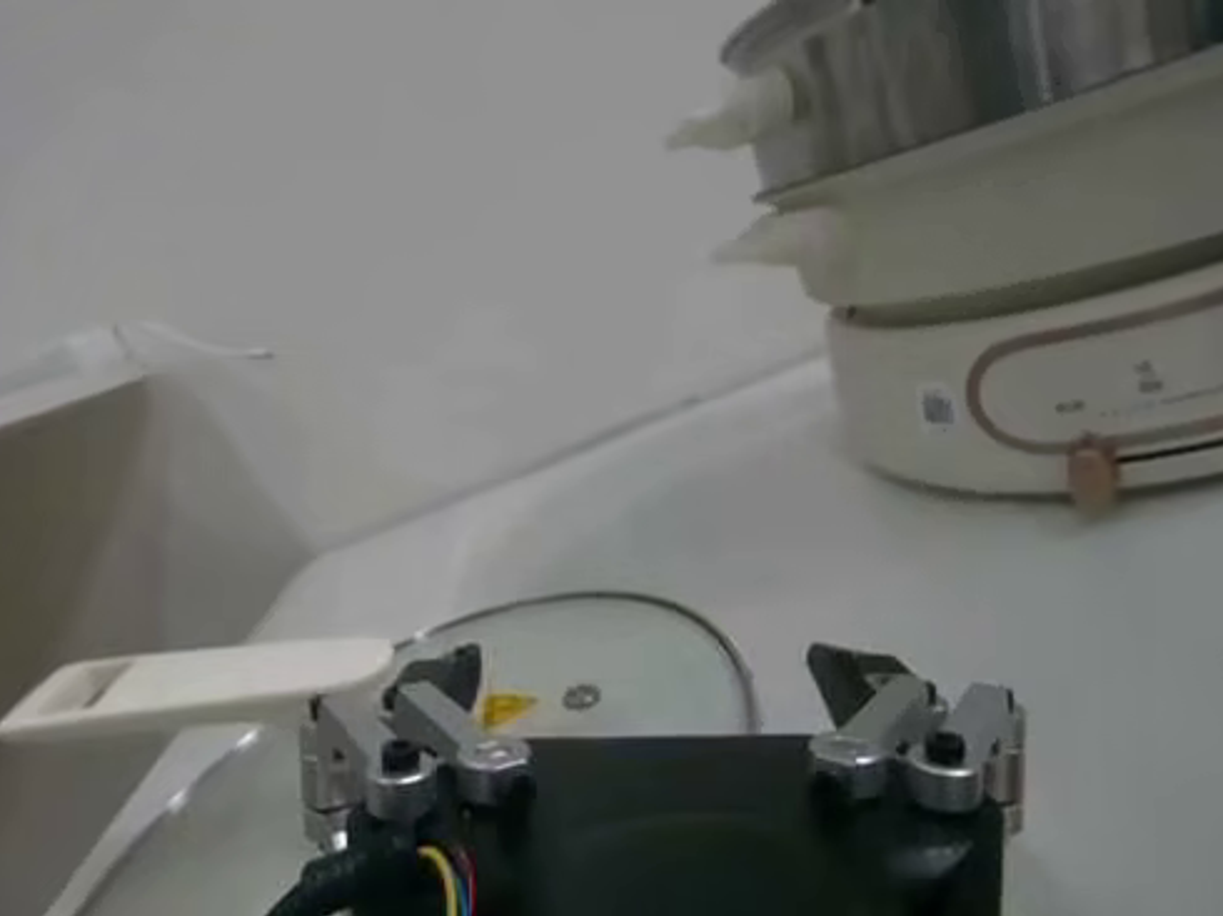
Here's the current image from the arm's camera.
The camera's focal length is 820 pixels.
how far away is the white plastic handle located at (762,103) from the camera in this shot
It's roughly 34.2 centimeters from the lens.
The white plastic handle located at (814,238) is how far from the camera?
About 34.9 centimeters.
